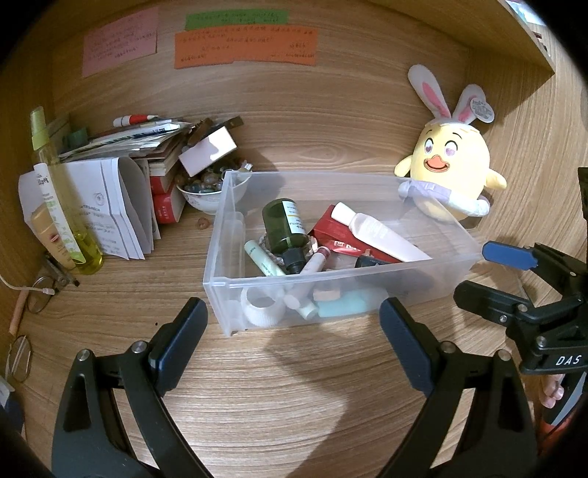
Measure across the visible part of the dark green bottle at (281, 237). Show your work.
Real span ≈ 4.0 cm
Edges: (267, 243), (304, 229)
Span in pixels = √((304 - 267)² + (243 - 229)²) = 40 px
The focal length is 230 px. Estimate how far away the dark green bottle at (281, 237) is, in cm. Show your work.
Distance = focal length · real span / span in pixels = 230 · 4.0 / 40 = 23.0 cm
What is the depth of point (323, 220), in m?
0.26
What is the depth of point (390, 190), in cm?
29.3
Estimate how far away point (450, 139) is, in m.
0.26
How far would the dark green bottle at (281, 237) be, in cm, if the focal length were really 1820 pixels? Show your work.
Distance = focal length · real span / span in pixels = 1820 · 4.0 / 40 = 182.0 cm
